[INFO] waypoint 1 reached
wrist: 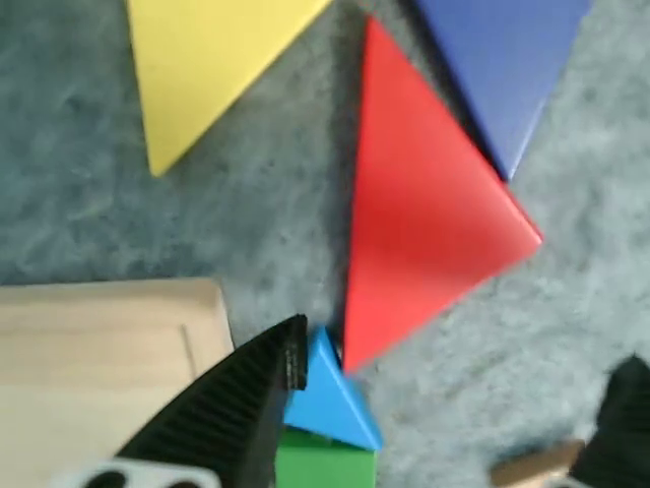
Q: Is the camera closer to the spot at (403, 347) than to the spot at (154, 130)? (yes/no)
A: No.
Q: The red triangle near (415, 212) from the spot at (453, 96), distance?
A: 29 millimetres.
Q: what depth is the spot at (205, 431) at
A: 83 millimetres.
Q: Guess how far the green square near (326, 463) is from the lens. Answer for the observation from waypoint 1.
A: 156 millimetres.
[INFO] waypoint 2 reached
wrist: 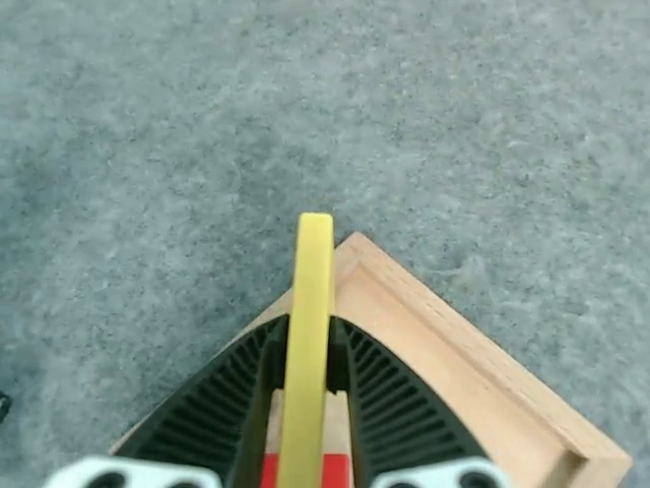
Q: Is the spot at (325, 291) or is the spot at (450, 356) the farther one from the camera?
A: The spot at (450, 356).
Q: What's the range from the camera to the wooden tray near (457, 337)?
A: 164 millimetres.
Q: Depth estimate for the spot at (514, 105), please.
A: 222 millimetres.
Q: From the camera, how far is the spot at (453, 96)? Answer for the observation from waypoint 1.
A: 107 millimetres.
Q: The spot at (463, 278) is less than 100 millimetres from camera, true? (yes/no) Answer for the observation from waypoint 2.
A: No.
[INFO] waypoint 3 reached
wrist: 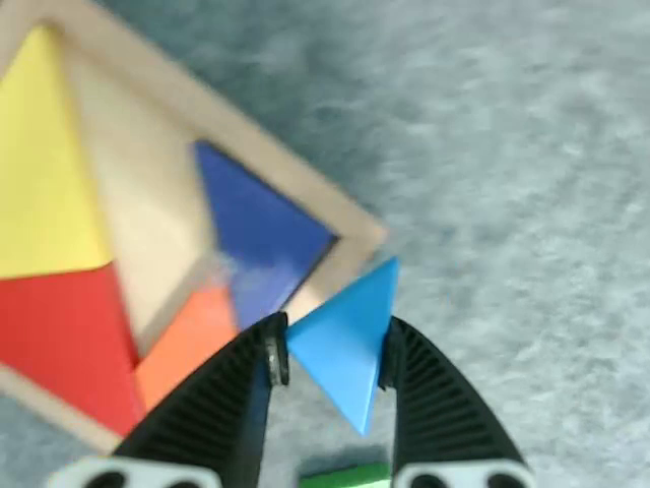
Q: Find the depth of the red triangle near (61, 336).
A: 143 millimetres.
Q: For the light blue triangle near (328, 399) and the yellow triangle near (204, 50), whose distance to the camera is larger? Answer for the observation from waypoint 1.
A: The light blue triangle.
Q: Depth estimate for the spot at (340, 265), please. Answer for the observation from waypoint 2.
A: 182 millimetres.
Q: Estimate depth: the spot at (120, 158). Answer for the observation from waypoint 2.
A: 221 millimetres.
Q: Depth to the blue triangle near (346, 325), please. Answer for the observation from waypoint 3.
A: 113 millimetres.
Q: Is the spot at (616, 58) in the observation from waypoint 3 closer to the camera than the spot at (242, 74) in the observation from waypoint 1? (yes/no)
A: No.
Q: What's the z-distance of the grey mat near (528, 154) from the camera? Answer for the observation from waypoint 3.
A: 143 millimetres.
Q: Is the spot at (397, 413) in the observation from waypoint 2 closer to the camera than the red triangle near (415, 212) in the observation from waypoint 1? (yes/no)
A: Yes.
